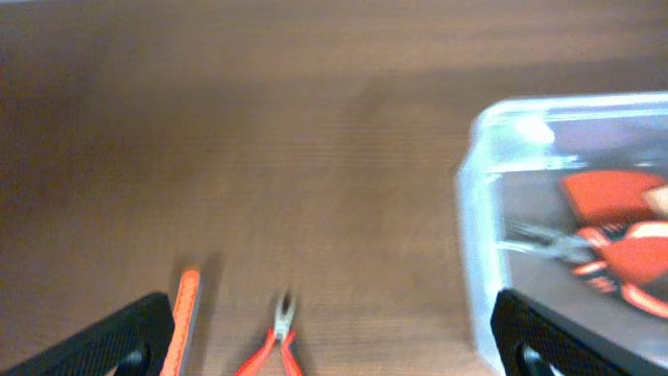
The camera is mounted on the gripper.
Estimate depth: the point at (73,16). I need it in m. 0.415 m
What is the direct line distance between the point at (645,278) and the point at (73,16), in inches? 25.9 in
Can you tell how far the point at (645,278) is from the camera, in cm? 27.1 cm
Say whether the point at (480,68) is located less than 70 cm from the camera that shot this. Yes
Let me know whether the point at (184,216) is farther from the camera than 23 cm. Yes
